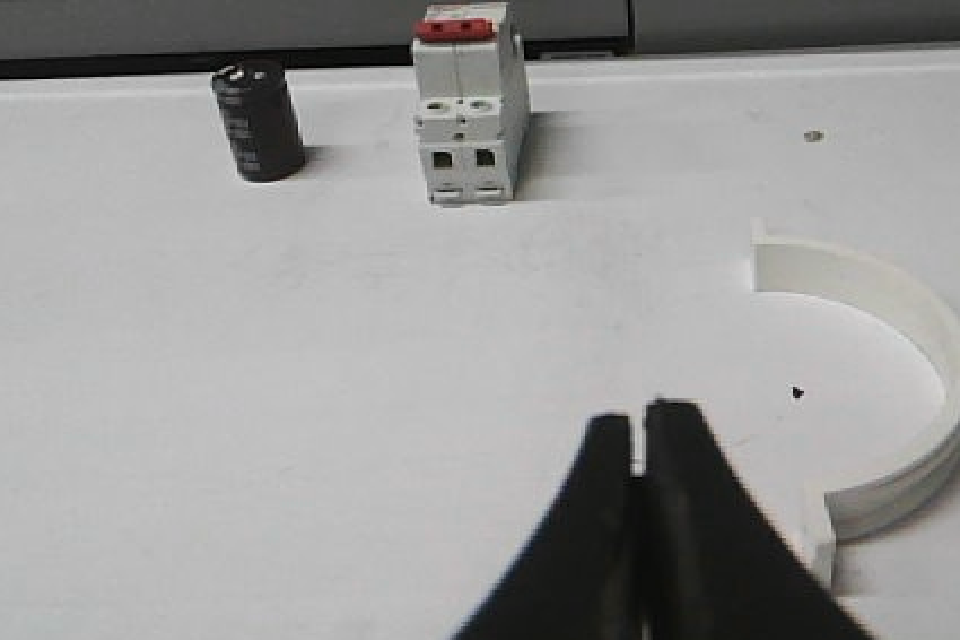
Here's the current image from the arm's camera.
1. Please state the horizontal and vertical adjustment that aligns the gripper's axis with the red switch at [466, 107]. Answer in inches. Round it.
3 in left / 2 in down
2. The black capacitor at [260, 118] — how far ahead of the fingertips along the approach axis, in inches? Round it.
14 in
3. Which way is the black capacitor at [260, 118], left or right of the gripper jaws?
Left
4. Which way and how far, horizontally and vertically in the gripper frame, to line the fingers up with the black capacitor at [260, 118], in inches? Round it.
6 in left / 3 in down
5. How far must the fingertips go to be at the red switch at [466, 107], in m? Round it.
0.35 m
